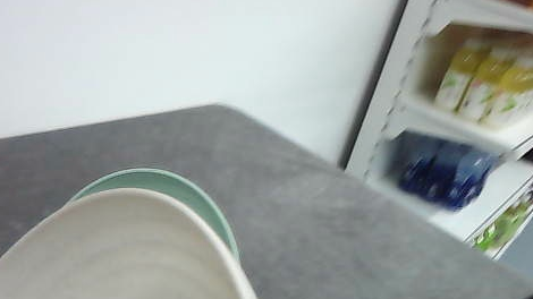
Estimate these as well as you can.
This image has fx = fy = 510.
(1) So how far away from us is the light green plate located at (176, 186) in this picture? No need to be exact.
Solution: Approximately 43 centimeters.
